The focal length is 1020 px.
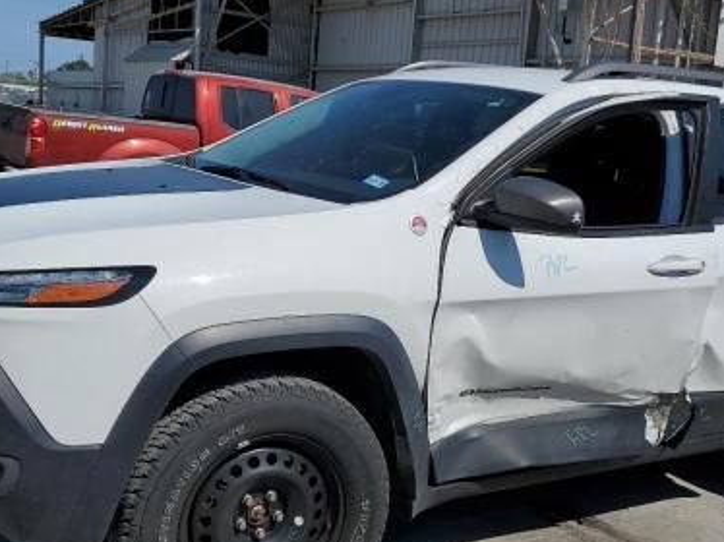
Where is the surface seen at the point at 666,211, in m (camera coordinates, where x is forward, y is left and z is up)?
(3.81, -1.14, 0.22)

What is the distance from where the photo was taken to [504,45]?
19507mm

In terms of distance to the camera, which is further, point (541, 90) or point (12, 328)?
point (541, 90)

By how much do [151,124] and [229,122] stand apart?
34.9 inches

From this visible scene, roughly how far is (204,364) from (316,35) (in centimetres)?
2407

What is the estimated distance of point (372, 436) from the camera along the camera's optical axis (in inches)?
121

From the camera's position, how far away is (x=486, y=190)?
10.8ft

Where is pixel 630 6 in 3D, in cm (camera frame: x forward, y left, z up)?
(1710, -449, 442)

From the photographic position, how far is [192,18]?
91.4 feet

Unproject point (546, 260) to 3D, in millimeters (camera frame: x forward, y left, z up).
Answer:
(3359, -611, 35)

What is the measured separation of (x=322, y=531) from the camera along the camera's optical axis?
10.2ft

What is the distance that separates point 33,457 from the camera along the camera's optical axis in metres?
2.59

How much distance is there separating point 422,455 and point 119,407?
1.01 meters

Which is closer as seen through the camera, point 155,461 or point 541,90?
point 155,461

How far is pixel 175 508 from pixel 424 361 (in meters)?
0.87

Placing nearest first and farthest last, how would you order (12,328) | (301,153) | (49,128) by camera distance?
(12,328), (301,153), (49,128)

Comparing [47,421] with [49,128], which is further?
[49,128]

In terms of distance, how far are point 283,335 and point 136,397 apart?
440 millimetres

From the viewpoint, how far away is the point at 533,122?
3.47m

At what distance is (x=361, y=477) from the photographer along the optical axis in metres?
3.06

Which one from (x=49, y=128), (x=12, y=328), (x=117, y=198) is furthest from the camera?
(x=49, y=128)

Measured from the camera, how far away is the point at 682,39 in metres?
17.1

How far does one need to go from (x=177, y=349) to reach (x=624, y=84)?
2050 mm
